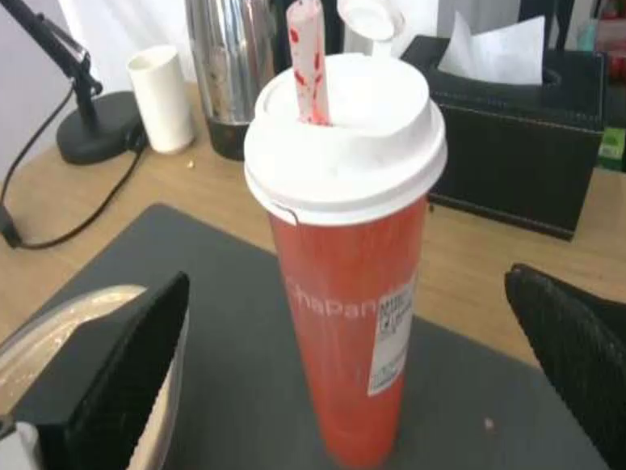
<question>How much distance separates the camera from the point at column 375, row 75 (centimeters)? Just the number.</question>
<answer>17.1</answer>
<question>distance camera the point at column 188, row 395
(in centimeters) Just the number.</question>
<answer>32.0</answer>
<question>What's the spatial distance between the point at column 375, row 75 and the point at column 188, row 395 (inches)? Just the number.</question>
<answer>9.8</answer>
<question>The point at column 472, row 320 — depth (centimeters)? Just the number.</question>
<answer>33.0</answer>
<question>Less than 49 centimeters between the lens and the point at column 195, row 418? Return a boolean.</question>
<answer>True</answer>
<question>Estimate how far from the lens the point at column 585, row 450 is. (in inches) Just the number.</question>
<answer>10.0</answer>
